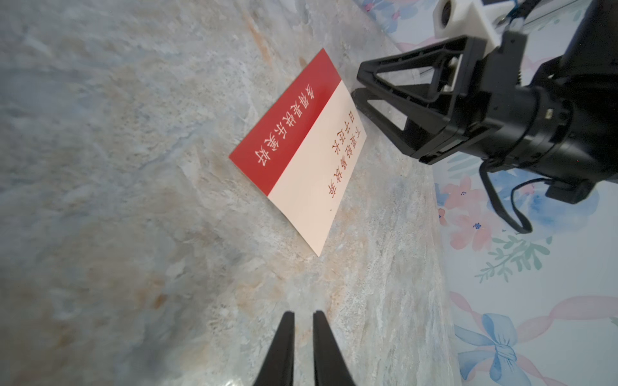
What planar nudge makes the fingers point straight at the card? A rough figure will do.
1cm left / 3cm up

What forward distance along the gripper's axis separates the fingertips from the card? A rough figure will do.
approx. 13cm

